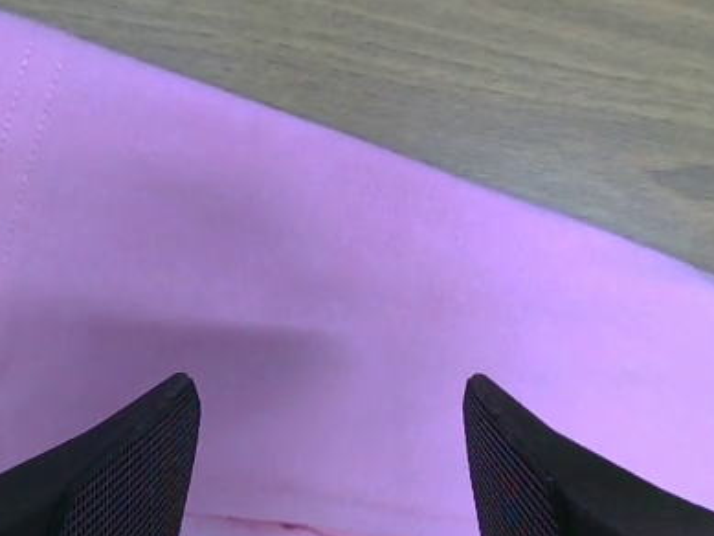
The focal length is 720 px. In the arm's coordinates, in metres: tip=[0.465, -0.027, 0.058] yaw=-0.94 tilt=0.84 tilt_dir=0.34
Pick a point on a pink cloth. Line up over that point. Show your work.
Pink cloth: pixel (122, 226)
Spot straight below the gripper: (288, 362)
Error right in the picture ≈ -0.039 m
Error up in the picture ≈ 0.035 m
Picture right, in the arm's axes = (cos(yaw), sin(yaw)) = (cos(-0.94), sin(-0.94)) = (0.590, -0.808)
Picture up, in the arm's axes = (-sin(yaw), cos(yaw)) = (0.808, 0.590)
Move = error right · picture right + error up · picture up = -0.039 · (0.590, -0.808) + 0.035 · (0.808, 0.590) = (0.005, 0.052) m
Target = tip + move = (0.465, -0.027) + (0.005, 0.052) = (0.470, 0.025) m
Length of the move = √(0.005² + 0.052²) = 0.052 m
Lined up to begin with (within 0.02 m)? 0.052 ≥ 0.02, so no
